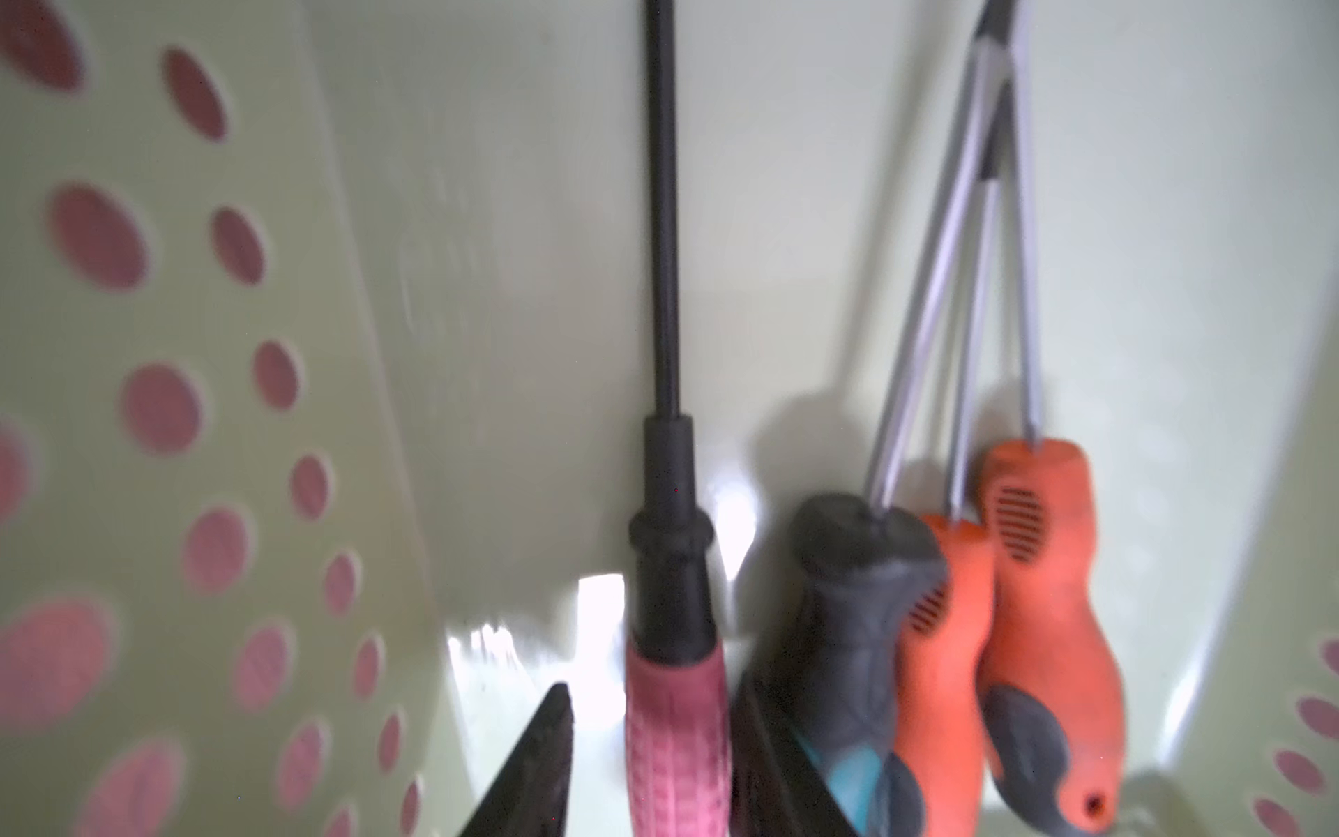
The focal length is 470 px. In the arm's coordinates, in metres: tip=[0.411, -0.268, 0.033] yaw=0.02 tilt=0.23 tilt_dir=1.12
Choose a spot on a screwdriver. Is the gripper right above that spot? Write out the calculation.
Screwdriver: at (676, 731)
Going straight down, the gripper lands at: (661, 690)
Offset right in the image ≈ 0.002 m
Offset up in the image ≈ 0.000 m
Image right, in the arm's axes = (cos(yaw), sin(yaw)) = (cos(0.02), sin(0.02)) = (1.000, 0.020)
Image up, in the arm's axes = (-sin(yaw), cos(yaw)) = (-0.020, 1.000)
Move = offset right * image right + offset up * image up = 0.002 * (1.000, 0.020) + 0.000 * (-0.020, 1.000) = (0.002, 0.000) m
Goal = tip + move = (0.411, -0.268) + (0.002, 0.000) = (0.413, -0.268) m
Distance to move = sqrt(0.002^2 + 0.000^2) = 0.002 m
Lined up (within 0.02 m)? 0.002 < 0.02, so yes
